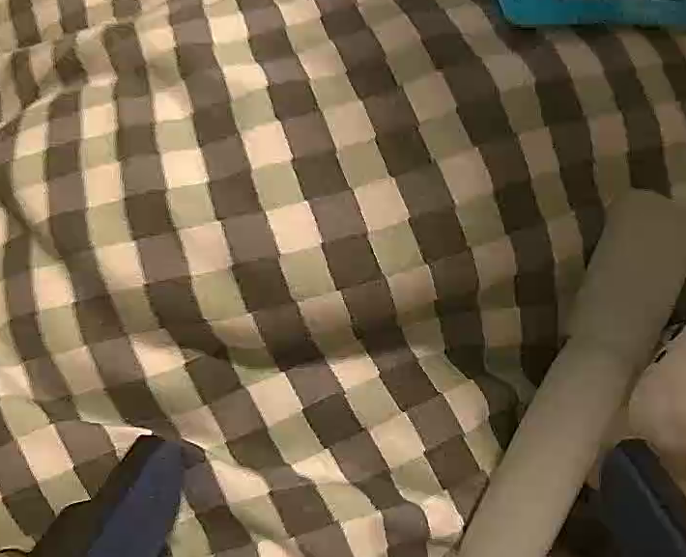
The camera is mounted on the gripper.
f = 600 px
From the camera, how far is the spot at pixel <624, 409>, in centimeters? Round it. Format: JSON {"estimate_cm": 11}
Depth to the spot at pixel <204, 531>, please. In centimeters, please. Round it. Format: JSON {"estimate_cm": 11}
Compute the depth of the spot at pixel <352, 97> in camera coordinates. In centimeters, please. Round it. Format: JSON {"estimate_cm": 13}
